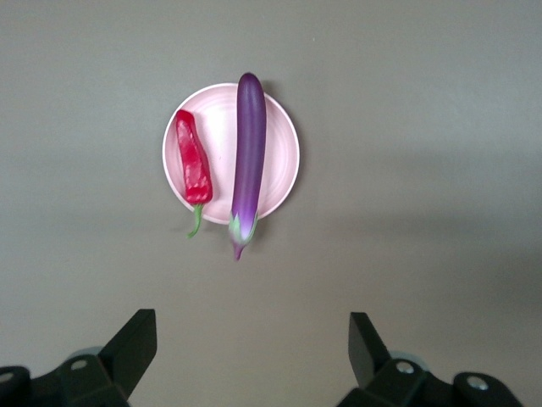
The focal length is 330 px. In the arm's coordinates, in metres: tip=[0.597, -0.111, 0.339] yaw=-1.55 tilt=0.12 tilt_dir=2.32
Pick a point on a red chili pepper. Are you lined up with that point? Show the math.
Red chili pepper: pixel (196, 173)
Spot straight below the gripper: (287, 209)
Gap right in the picture ≈ -0.124 m
Gap up in the picture ≈ 0.061 m
Picture right, in the arm's axes = (cos(yaw), sin(yaw)) = (cos(-1.55), sin(-1.55)) = (0.021, -1.000)
Picture up, in the arm's axes = (-sin(yaw), cos(yaw)) = (1.000, 0.021)
Move = gap right × picture right + gap up × picture up = -0.124 × (0.021, -1.000) + 0.061 × (1.000, 0.021) = (0.058, 0.125) m
Target = tip + move = (0.597, -0.111) + (0.058, 0.125) = (0.655, 0.014) m
Length of the move = √(0.058² + 0.125²) = 0.138 m
Lined up (within 0.02 m)? 0.138 ≥ 0.02, so no
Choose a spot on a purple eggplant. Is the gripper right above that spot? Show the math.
Purple eggplant: pixel (251, 114)
Spot straight below the gripper: (287, 209)
Gap right in the picture ≈ -0.040 m
Gap up in the picture ≈ 0.136 m
Picture right, in the arm's axes = (cos(yaw), sin(yaw)) = (cos(-1.55), sin(-1.55)) = (0.021, -1.000)
Picture up, in the arm's axes = (-sin(yaw), cos(yaw)) = (1.000, 0.021)
Move = gap right × picture right + gap up × picture up = -0.040 × (0.021, -1.000) + 0.136 × (1.000, 0.021) = (0.135, 0.043) m
Target = tip + move = (0.597, -0.111) + (0.135, 0.043) = (0.732, -0.068) m
Length of the move = √(0.135² + 0.043²) = 0.142 m
Lined up (within 0.02 m)? 0.142 ≥ 0.02, so no
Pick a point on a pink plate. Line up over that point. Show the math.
Pink plate: pixel (213, 105)
Spot straight below the gripper: (287, 209)
Gap right in the picture ≈ -0.104 m
Gap up in the picture ≈ 0.155 m
Picture right, in the arm's axes = (cos(yaw), sin(yaw)) = (cos(-1.55), sin(-1.55)) = (0.021, -1.000)
Picture up, in the arm's axes = (-sin(yaw), cos(yaw)) = (1.000, 0.021)
Move = gap right × picture right + gap up × picture up = -0.104 × (0.021, -1.000) + 0.155 × (1.000, 0.021) = (0.153, 0.107) m
Target = tip + move = (0.597, -0.111) + (0.153, 0.107) = (0.750, -0.004) m
Length of the move = √(0.153² + 0.107²) = 0.187 m
Already lined up (within 0.02 m)? 0.187 ≥ 0.02, so no
